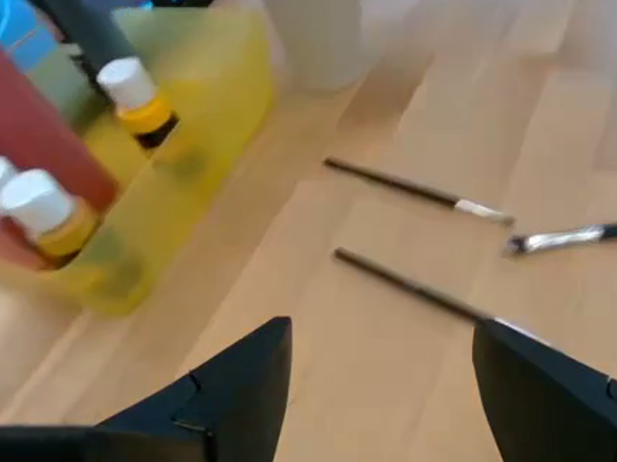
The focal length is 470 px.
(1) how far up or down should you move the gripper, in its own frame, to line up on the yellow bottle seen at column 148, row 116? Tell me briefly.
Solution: It's 39 mm up.
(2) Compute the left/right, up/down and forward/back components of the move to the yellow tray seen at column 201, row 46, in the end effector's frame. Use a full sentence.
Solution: Go 132 mm to the left, 91 mm up and 348 mm forward.
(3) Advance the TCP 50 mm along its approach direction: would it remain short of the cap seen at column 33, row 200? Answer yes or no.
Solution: yes
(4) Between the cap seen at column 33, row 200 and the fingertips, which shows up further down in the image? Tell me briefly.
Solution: In the image, the fingertips appear further down.
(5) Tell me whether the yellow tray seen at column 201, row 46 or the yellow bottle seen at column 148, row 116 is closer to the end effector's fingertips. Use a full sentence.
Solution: In the comparison of the yellow tray and the yellow bottle seen at column 148, row 116, the gripper's nearest is the yellow bottle.
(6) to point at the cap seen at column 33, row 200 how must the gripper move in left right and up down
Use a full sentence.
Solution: The sideways and vertical offset from the gripper's axis to the cap seen at column 33, row 200 is 164 mm to the left and 3 mm up.
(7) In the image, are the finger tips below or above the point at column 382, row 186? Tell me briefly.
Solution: In the image, the finger tips are below the point at column 382, row 186.
